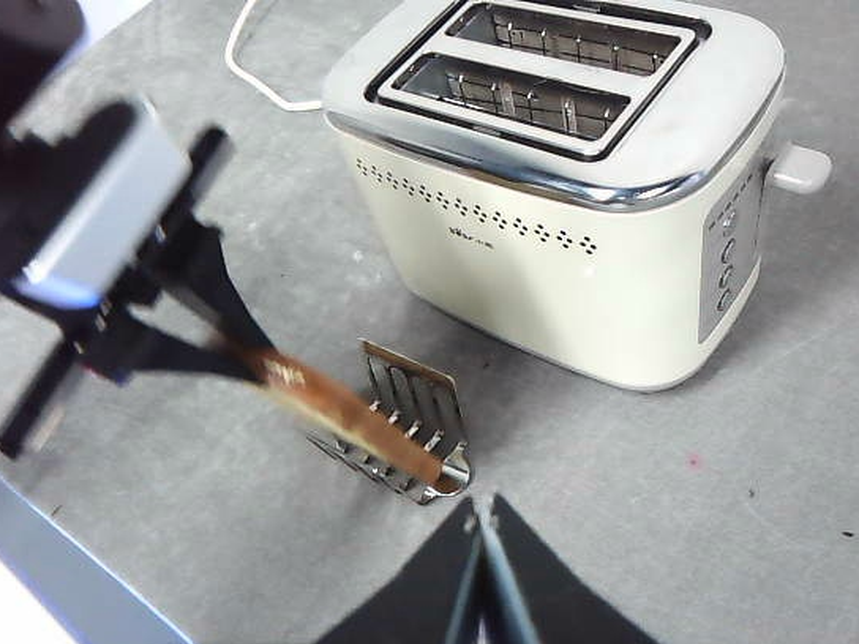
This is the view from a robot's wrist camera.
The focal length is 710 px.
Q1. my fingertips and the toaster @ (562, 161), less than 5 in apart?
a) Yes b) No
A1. b)

